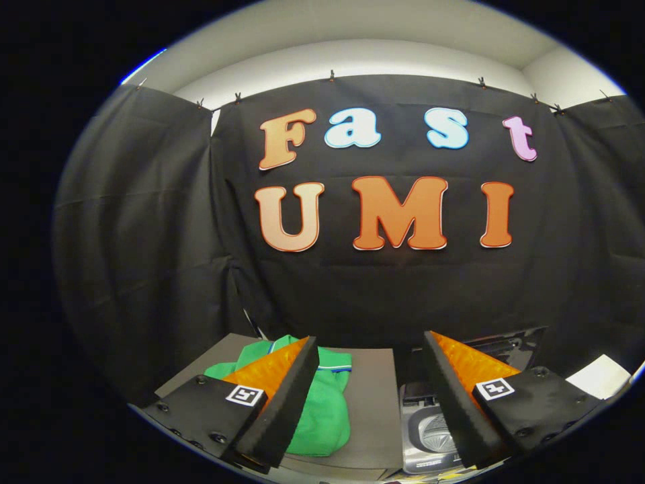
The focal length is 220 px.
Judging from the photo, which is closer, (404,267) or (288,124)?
(404,267)

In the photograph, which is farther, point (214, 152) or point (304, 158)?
point (214, 152)

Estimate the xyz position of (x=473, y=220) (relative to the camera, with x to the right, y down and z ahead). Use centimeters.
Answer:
(60.9, -11.2, 74.6)

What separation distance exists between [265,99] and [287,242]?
3.217ft

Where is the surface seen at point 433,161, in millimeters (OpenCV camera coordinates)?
(440, -395, 777)

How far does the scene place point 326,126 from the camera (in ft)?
2.98

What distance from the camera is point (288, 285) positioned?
3.443 feet

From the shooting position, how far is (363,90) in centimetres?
85.0

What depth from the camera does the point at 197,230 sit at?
96.4cm

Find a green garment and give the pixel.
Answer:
(326, 416)

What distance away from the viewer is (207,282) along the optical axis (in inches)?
38.37

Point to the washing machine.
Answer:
(426, 437)

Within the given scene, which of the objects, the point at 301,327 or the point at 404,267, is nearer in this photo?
the point at 404,267

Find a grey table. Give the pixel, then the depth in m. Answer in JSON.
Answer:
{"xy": [373, 411], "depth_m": 0.224}

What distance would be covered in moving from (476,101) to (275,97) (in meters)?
1.09

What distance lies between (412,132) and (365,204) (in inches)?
17.25

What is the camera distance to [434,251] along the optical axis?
0.81 meters

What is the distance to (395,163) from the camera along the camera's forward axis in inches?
32.48

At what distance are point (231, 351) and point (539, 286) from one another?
125.8 cm

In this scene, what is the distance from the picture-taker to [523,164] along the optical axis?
0.64 m
